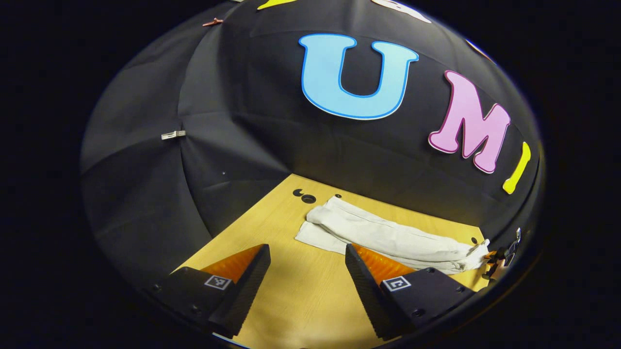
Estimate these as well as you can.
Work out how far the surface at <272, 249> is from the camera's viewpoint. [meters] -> ~0.34 m
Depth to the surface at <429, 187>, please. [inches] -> ~17 in
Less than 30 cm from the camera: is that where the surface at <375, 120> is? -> Nope
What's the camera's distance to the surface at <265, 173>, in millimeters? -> ~667 mm
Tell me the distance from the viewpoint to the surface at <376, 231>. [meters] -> ~0.43 m
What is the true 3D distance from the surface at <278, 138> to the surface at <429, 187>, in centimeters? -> ~59 cm
